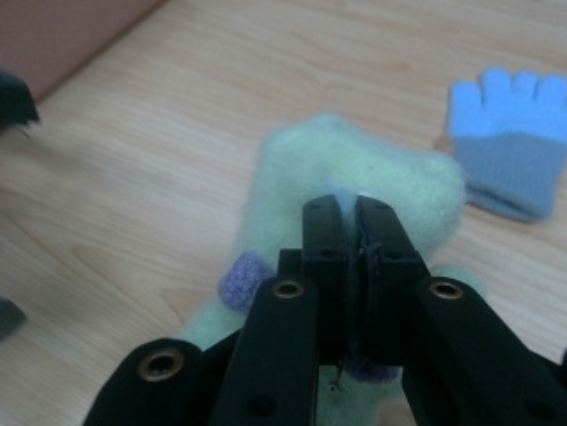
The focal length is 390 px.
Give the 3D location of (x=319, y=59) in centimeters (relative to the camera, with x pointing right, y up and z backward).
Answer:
(2.8, 11.7, -29.1)

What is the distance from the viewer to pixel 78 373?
0.177 meters

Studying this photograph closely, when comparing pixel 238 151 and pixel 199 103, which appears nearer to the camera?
pixel 238 151

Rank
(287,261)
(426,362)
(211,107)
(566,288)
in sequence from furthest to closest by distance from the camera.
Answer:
(211,107), (566,288), (287,261), (426,362)

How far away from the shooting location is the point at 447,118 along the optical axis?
9.96 inches

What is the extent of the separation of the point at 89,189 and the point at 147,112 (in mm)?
68

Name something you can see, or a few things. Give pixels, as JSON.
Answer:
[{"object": "small purple pompom", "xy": [241, 274]}, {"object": "fuzzy green fabric", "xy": [357, 173]}]

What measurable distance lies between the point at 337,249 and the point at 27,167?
0.239 metres

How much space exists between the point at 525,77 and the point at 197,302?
263 mm

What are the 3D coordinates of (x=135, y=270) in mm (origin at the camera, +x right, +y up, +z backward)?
(-76, -30, -203)

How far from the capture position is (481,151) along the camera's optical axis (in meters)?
0.218

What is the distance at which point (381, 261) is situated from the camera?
0.245 ft

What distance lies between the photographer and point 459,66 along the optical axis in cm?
28.1

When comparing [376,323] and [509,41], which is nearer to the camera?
[376,323]

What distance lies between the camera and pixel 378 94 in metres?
0.268

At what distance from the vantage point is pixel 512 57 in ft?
0.933

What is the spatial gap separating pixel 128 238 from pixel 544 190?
227mm

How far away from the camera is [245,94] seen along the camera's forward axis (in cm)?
27.2
